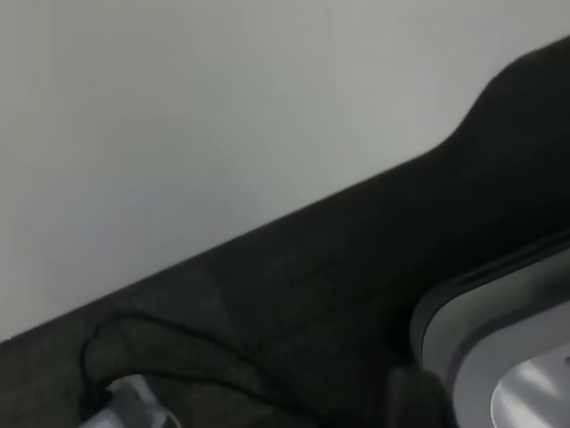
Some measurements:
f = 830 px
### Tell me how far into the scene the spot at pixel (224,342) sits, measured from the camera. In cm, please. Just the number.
154.1

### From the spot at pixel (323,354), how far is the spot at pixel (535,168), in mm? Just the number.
512

